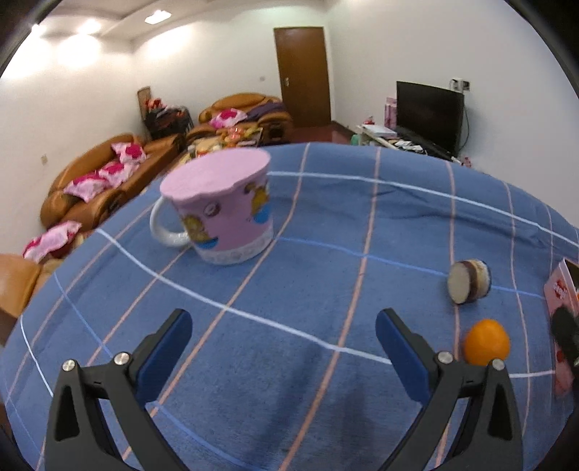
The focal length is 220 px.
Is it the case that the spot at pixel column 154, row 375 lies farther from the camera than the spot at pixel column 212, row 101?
No
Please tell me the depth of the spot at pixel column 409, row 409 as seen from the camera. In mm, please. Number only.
91
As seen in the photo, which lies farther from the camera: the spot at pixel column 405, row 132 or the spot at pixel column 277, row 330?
spot at pixel column 405, row 132
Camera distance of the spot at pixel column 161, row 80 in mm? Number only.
2762
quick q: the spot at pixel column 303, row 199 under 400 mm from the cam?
Yes
